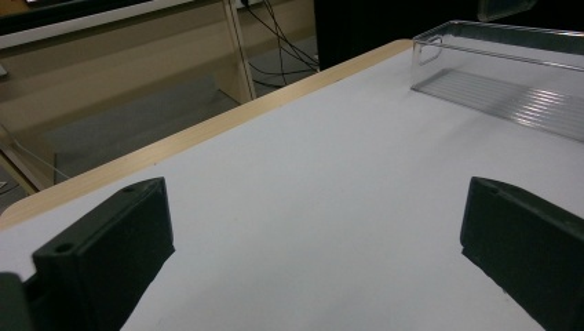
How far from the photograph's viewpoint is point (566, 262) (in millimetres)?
63

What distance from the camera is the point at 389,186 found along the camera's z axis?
0.998 ft

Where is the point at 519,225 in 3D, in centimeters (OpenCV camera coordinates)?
(5.6, 1.5, 7.3)

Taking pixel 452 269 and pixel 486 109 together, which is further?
pixel 486 109

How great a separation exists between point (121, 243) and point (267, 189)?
0.26m

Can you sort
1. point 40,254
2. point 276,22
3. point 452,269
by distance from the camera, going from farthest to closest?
point 276,22
point 452,269
point 40,254

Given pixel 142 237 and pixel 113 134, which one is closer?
pixel 142 237

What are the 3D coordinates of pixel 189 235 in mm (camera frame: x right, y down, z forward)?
(-99, 67, 288)

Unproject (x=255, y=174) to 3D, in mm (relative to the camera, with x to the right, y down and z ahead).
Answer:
(-42, 10, 348)

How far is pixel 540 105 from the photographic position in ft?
1.19

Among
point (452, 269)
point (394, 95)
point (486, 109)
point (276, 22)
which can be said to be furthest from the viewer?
point (276, 22)

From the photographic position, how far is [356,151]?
1.180 feet

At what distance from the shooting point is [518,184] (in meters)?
0.28

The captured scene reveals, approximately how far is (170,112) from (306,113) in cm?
192.1

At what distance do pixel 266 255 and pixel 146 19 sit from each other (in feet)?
4.90

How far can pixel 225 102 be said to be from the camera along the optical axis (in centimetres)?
213.7

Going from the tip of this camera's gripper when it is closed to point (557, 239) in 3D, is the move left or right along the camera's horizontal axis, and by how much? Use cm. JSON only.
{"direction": "right", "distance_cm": 4.8}

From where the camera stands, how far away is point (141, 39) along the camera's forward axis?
1.40 m

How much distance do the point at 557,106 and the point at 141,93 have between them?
161.5 centimetres

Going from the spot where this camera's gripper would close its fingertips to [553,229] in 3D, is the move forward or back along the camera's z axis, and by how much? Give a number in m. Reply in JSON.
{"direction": "back", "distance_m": 0.049}

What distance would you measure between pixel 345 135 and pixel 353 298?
0.716ft

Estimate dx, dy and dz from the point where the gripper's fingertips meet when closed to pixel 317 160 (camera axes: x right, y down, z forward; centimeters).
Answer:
(2.1, -1.4, 24.0)

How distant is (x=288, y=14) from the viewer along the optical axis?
1726 millimetres

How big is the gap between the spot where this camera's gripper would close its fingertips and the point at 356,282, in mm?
146

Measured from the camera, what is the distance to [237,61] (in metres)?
1.72

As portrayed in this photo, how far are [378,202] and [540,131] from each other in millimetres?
221
